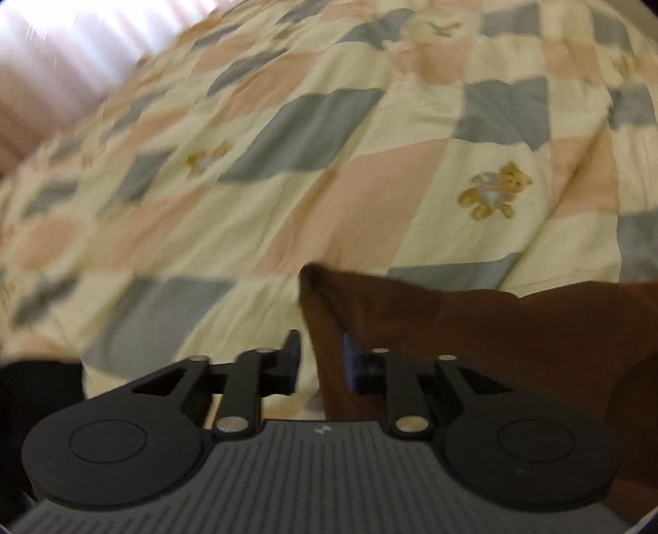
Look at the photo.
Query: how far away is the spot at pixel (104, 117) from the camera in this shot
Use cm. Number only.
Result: 58
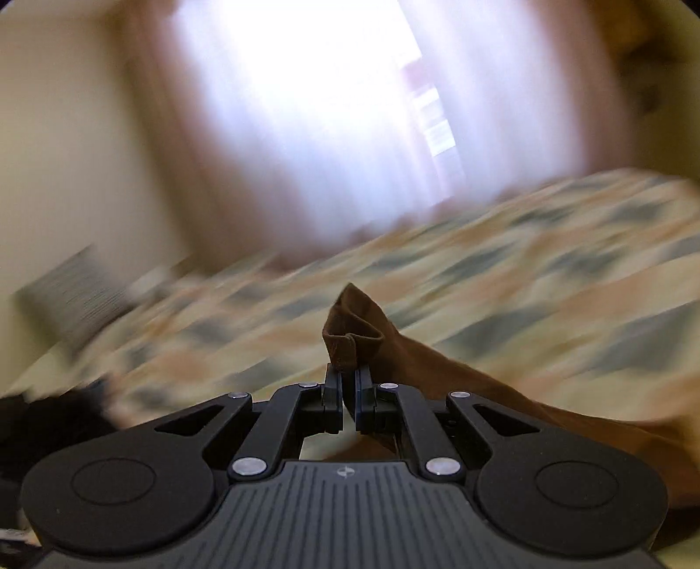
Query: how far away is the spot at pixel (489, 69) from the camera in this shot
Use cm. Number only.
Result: 107
